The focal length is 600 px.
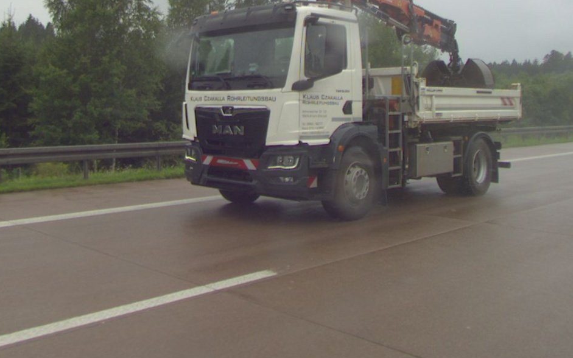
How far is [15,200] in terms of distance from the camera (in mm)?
9323

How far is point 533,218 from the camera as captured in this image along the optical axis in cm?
909

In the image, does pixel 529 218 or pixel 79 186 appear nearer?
pixel 529 218

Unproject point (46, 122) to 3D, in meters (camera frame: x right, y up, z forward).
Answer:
(-11.67, 2.59, 28.10)

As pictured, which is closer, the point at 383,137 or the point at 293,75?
the point at 293,75

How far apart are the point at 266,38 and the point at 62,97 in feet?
67.8

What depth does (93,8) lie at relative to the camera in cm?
2751

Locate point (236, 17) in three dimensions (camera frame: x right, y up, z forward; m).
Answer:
(-0.73, 2.31, 8.88)

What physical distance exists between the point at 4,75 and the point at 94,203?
89.2ft

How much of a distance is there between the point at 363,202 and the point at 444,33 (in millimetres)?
5735

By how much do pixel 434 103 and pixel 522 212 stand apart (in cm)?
198

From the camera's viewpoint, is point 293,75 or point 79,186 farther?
point 79,186

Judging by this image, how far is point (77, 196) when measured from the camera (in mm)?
9861

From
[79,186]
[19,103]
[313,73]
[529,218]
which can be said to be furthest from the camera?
[19,103]

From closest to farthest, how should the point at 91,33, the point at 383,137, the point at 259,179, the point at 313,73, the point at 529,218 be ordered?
the point at 313,73
the point at 259,179
the point at 529,218
the point at 383,137
the point at 91,33

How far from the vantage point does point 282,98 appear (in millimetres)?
8206

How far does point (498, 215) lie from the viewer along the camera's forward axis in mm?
9279

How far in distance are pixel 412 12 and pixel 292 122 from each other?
469 centimetres

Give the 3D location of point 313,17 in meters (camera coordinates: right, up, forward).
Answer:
(0.36, 2.03, 7.96)

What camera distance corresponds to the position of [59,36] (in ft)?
100

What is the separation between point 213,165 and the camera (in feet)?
29.2

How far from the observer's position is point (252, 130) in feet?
28.3

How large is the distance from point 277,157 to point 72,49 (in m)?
24.9
